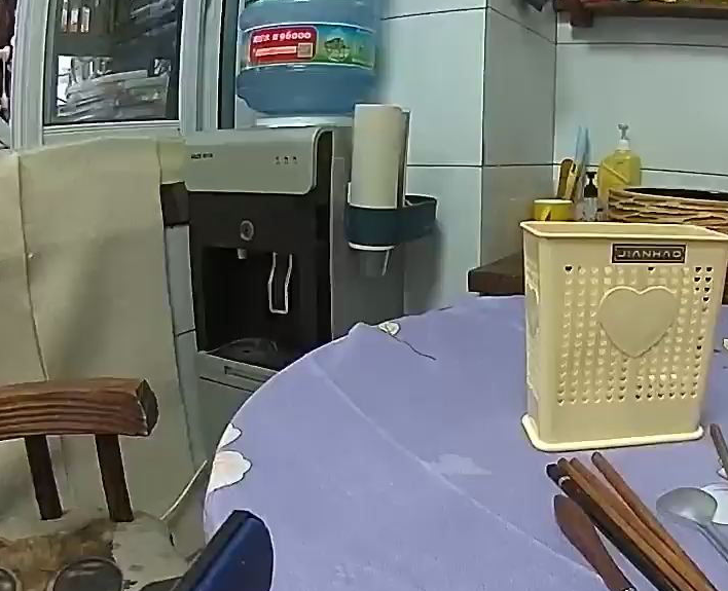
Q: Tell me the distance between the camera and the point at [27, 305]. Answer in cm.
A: 91.8
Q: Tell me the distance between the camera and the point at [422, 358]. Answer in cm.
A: 61.9
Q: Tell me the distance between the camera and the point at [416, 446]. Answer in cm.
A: 44.2
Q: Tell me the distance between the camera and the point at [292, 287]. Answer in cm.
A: 107.2
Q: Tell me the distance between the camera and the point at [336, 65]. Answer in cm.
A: 104.8
